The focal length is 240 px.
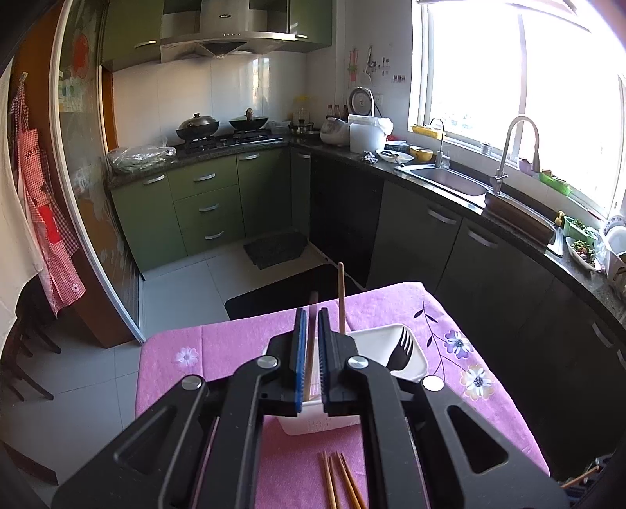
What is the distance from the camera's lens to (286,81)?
177.7 cm

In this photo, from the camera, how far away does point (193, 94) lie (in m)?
1.435

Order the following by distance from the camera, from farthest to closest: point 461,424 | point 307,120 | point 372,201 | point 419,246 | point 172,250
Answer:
point 307,120, point 172,250, point 372,201, point 419,246, point 461,424

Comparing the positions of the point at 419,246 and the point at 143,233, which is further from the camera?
the point at 143,233

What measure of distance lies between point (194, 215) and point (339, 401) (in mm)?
1682

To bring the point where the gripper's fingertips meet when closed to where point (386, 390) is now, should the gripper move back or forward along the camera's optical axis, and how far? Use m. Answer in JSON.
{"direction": "back", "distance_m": 0.068}

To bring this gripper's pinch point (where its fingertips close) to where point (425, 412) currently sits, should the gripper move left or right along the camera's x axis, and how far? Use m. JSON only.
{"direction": "right", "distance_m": 0.036}

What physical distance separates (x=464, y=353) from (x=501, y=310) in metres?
0.518

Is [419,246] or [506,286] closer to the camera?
[506,286]

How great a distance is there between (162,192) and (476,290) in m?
1.747

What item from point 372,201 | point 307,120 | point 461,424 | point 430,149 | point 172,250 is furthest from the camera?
point 307,120

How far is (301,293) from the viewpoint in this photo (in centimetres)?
148.2

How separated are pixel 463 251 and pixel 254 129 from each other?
1.653 metres

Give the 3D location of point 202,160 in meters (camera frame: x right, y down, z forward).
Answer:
(-0.690, -0.616, 1.342)

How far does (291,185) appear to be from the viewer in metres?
1.763

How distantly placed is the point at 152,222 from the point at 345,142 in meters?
1.340

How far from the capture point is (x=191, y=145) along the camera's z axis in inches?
57.55

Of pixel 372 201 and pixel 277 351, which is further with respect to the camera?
pixel 372 201

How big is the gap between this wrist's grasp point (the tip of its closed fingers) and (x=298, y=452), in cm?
24.5

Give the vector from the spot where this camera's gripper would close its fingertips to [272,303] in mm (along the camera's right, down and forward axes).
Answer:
(-227, 242, 1280)

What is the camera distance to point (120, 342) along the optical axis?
1.024 metres

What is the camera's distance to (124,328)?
3.253 feet

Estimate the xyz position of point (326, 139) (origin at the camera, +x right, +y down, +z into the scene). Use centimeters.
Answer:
(10.1, -73.2, 138.4)

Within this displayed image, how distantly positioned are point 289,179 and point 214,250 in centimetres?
79.0

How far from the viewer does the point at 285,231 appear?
202.3cm

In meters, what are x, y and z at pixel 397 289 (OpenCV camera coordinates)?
(0.188, 0.070, 0.492)

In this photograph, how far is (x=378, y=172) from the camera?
1.006 metres
